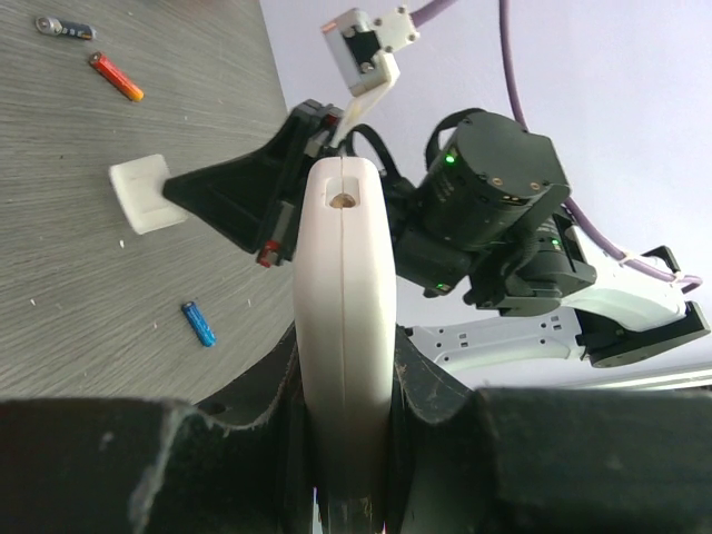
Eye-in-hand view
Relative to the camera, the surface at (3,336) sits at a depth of 20.4 cm.
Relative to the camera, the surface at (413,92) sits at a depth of 75.9 cm.
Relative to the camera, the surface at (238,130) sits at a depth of 53.2 cm.
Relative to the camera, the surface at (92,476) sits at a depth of 3.1 cm.
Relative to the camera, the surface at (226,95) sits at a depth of 51.6 cm.
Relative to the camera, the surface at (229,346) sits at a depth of 40.7 cm.
